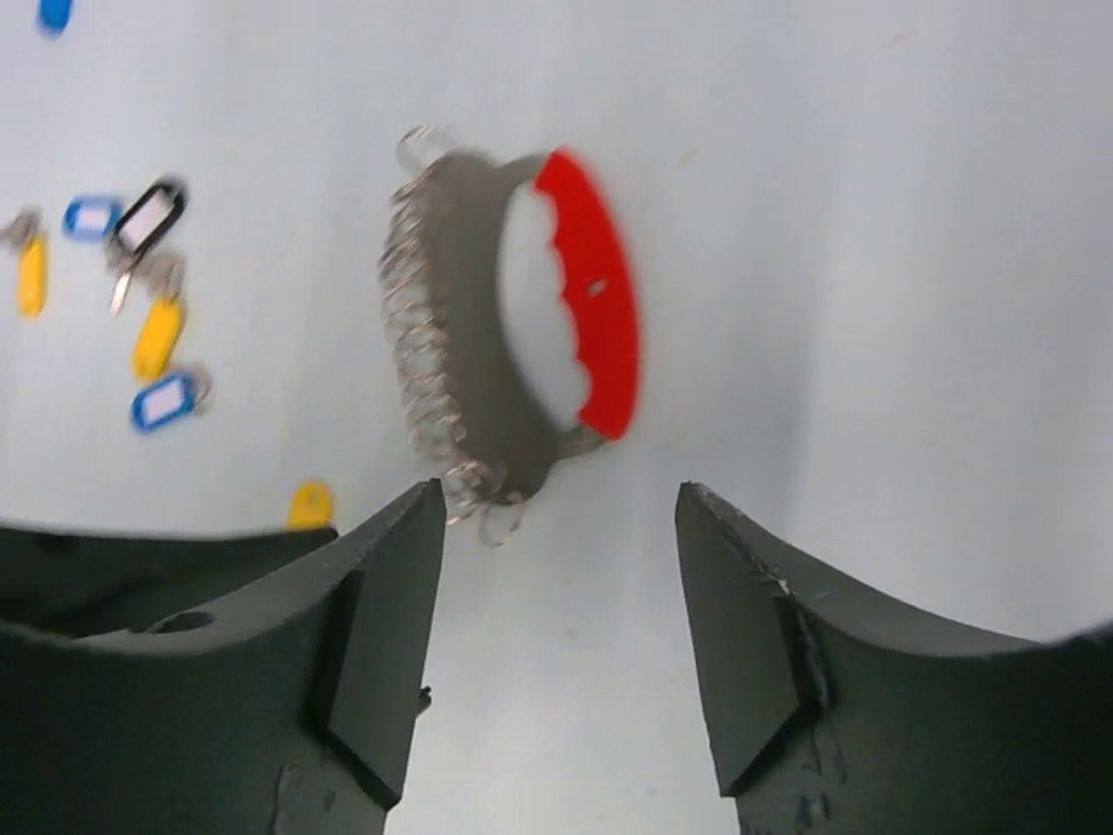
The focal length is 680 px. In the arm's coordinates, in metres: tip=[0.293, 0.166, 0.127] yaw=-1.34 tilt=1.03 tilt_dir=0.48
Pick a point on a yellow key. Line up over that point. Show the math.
Yellow key: at (32, 260)
Spot straight below the gripper: (678, 492)
Offset right in the picture: about -0.375 m
Offset up in the picture: about 0.136 m
Picture right, in the arm's axes = (cos(yaw), sin(yaw)) = (cos(-1.34), sin(-1.34)) = (0.229, -0.973)
Picture up, in the arm's axes = (-sin(yaw), cos(yaw)) = (0.973, 0.229)
Move = offset right * picture right + offset up * picture up = -0.375 * (0.229, -0.973) + 0.136 * (0.973, 0.229) = (0.046, 0.396) m
New position = tip + move = (0.293, 0.166) + (0.046, 0.396) = (0.339, 0.562) m
Distance to move = sqrt(0.046^2 + 0.396^2) = 0.399 m
Lined up before moving (within 0.02 m)? 0.399 >= 0.02, so no
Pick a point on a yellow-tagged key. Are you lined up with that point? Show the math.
Yellow-tagged key: at (164, 322)
Spot straight below the gripper: (678, 492)
Offset right in the picture: about -0.262 m
Offset up in the picture: about 0.088 m
Picture right, in the arm's axes = (cos(yaw), sin(yaw)) = (cos(-1.34), sin(-1.34)) = (0.229, -0.973)
Picture up, in the arm's axes = (-sin(yaw), cos(yaw)) = (0.973, 0.229)
Move = offset right * picture right + offset up * picture up = -0.262 * (0.229, -0.973) + 0.088 * (0.973, 0.229) = (0.026, 0.275) m
New position = tip + move = (0.293, 0.166) + (0.026, 0.275) = (0.319, 0.441) m
Distance to move = sqrt(0.026^2 + 0.275^2) = 0.276 m
Lined up (within 0.02 m)? 0.276 >= 0.02, so no
